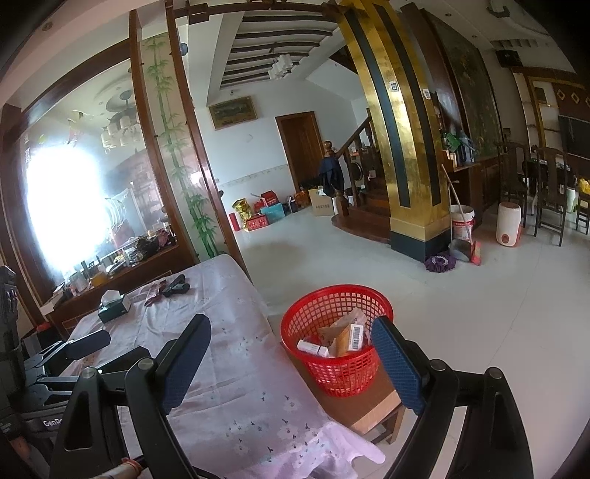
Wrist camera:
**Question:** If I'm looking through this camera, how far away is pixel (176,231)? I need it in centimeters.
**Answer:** 109.5 centimeters

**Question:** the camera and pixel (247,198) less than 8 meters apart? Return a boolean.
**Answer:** True

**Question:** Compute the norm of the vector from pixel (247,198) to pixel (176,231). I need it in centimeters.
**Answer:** 365.5 centimeters

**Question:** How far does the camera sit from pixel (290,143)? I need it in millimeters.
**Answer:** 4658 millimeters

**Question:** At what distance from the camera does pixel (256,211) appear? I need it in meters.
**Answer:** 4.466 meters

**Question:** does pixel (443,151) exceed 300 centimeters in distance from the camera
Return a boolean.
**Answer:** False

